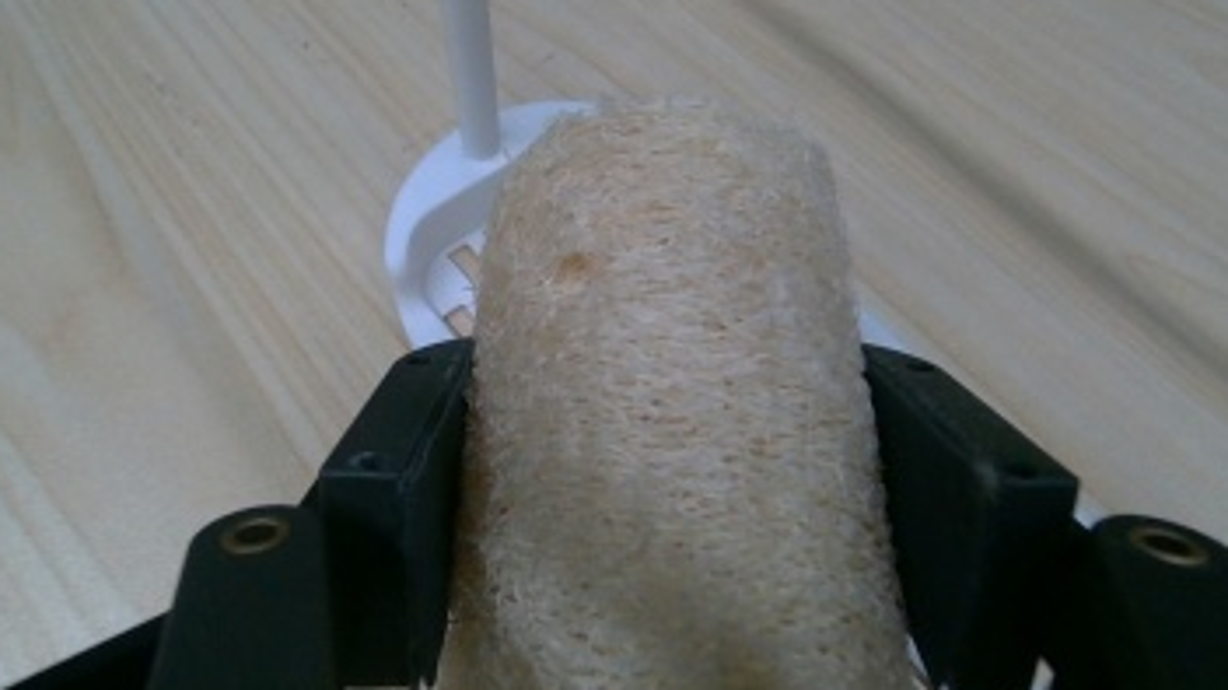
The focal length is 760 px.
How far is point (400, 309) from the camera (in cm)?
14.6
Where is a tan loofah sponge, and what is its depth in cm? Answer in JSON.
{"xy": [666, 355], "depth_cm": 6.3}
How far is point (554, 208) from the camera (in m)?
0.073
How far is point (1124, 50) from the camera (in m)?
0.194
